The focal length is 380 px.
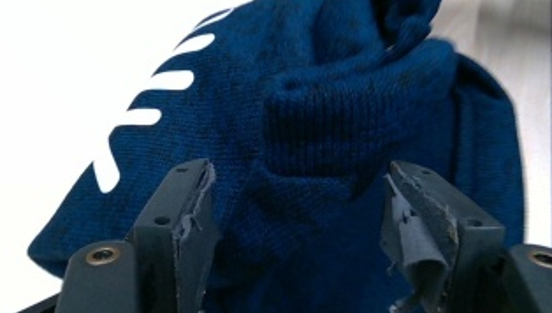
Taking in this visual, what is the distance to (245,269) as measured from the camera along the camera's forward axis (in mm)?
159

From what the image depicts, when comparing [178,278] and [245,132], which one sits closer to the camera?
[178,278]

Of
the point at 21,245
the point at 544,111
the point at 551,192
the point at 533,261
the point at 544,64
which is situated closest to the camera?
the point at 533,261

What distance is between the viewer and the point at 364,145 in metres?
0.151

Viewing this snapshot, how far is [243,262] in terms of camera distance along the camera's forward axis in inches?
6.17

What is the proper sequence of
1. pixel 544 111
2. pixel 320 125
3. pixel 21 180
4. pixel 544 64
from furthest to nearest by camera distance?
pixel 544 64, pixel 544 111, pixel 21 180, pixel 320 125

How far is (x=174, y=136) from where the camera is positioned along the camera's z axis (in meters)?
0.182

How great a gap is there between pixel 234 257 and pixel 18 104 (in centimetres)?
16.5

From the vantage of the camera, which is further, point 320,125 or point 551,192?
point 551,192

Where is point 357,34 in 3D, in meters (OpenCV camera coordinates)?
(0.034, -0.052, 0.164)

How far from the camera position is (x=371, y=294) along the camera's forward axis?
0.170 metres

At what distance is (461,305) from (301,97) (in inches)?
3.53

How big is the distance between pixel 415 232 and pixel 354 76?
0.259 ft

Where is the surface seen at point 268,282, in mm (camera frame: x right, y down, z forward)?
(-4, 57, 171)

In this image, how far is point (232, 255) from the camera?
0.156 metres

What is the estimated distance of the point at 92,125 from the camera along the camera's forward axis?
21.4 cm

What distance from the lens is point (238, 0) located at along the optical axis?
30.1cm

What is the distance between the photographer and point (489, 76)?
0.238m

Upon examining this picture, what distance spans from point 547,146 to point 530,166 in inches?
0.89

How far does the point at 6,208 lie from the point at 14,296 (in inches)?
1.82

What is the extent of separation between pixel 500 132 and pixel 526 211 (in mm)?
45

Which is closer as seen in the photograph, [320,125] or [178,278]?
[178,278]

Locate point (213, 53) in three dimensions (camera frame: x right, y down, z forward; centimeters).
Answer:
(-3.1, -5.1, 19.3)
